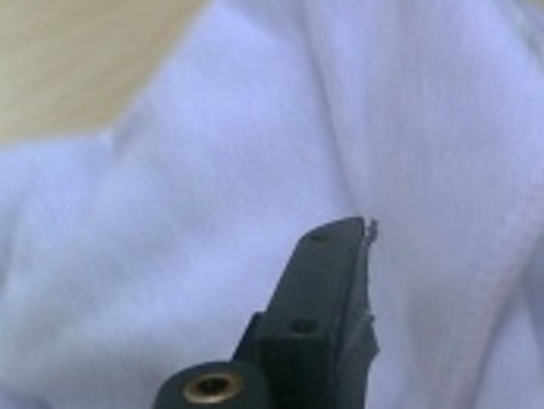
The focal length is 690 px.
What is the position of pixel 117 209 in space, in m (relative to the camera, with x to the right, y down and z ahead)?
(-0.042, 0.002, 0.206)

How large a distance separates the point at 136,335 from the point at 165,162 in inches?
1.94

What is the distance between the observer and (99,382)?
0.201 metres

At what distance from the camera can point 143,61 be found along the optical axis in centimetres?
36.2

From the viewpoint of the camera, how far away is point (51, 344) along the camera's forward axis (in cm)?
20.5

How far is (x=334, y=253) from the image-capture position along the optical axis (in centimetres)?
9.6

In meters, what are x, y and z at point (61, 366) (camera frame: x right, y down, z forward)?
(-0.057, 0.045, 0.204)

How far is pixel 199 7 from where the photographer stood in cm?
40.2

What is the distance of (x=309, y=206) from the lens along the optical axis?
19.8cm

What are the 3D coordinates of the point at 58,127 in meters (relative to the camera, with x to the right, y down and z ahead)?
(-0.090, -0.033, 0.324)

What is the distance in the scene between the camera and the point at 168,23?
1.272 feet

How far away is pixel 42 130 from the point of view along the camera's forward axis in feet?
1.053

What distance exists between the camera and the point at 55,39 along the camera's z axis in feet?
1.216
